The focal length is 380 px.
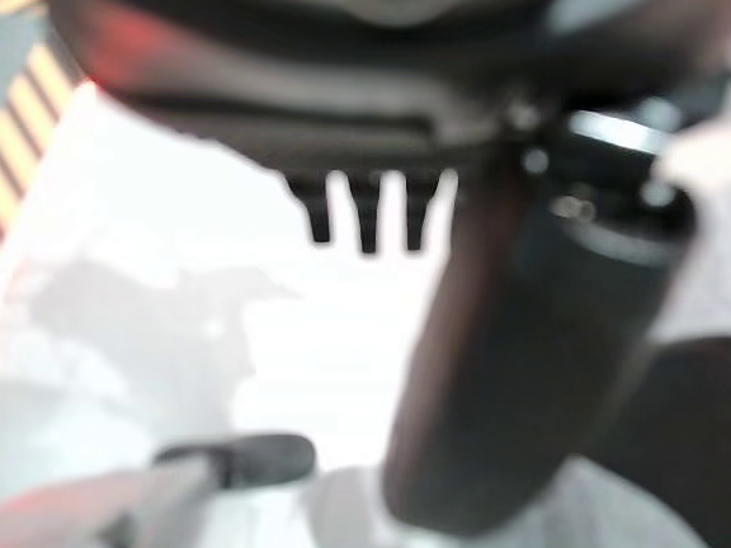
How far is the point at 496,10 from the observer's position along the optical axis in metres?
0.043

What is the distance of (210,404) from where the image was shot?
49.5 centimetres

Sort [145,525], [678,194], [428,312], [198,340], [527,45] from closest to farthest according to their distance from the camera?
1. [527,45]
2. [678,194]
3. [428,312]
4. [145,525]
5. [198,340]

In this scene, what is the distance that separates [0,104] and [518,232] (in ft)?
2.450

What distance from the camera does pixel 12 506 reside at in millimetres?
265

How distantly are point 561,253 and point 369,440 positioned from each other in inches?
19.76

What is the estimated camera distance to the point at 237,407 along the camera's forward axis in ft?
1.638

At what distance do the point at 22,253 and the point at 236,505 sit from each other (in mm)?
410

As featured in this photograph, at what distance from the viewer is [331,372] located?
1.748ft

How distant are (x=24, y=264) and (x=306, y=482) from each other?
44.3 centimetres

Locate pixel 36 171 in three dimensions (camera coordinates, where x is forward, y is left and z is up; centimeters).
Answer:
(54.3, 43.0, 13.3)

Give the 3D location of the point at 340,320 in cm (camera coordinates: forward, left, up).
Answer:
(55.7, 3.5, -6.7)

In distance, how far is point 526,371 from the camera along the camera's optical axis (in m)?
0.086

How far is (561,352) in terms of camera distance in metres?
0.080

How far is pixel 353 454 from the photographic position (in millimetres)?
505

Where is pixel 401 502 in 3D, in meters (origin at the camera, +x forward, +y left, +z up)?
(0.131, -0.013, -0.080)

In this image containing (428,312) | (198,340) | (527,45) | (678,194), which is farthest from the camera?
(198,340)

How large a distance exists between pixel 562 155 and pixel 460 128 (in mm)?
20

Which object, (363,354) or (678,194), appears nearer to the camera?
(678,194)

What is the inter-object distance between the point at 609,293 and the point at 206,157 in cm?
61.6

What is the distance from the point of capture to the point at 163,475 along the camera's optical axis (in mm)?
366

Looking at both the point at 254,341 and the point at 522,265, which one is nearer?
the point at 522,265

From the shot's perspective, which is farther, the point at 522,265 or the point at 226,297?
the point at 226,297
